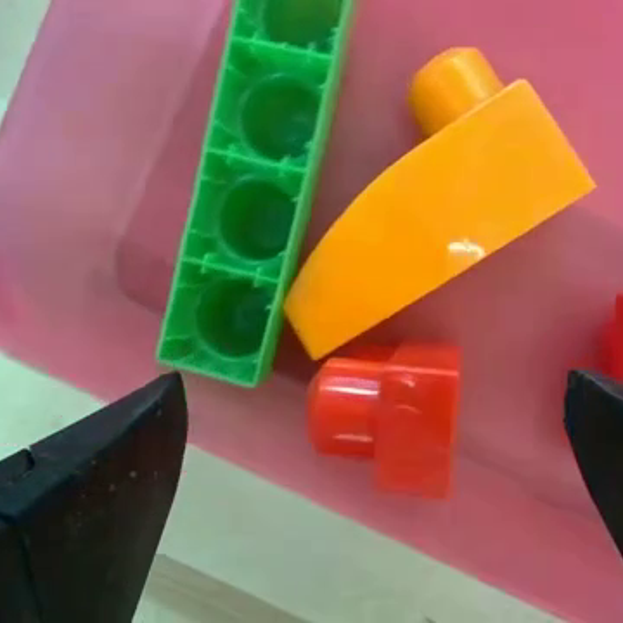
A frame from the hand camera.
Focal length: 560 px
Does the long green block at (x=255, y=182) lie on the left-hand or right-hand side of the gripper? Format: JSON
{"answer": "left"}
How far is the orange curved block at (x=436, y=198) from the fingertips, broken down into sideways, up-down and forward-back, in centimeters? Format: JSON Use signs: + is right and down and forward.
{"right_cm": 1.8, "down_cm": -2.9, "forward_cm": 6.5}
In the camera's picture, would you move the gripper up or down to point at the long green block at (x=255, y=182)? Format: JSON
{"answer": "up"}
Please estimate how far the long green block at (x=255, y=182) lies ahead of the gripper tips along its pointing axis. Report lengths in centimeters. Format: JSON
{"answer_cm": 7.4}
